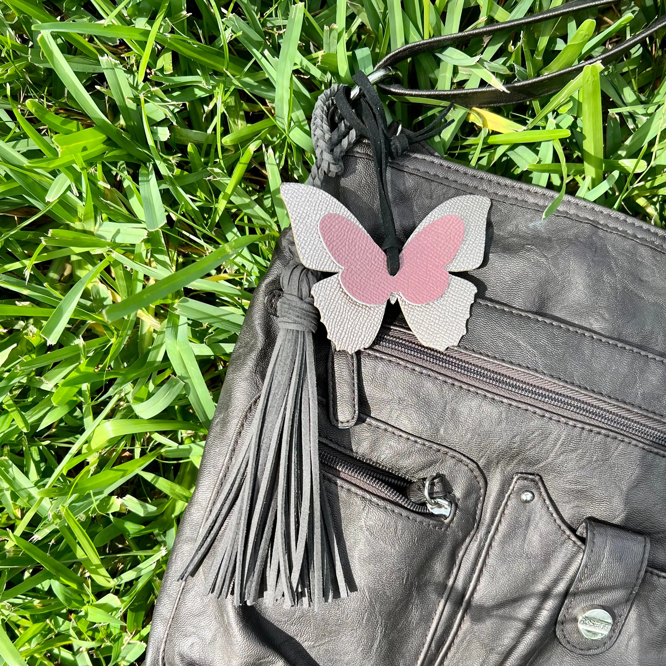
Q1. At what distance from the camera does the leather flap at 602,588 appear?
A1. Approximately 381 mm

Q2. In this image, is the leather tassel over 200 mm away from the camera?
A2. Yes

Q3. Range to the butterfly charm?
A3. Approximately 372 mm

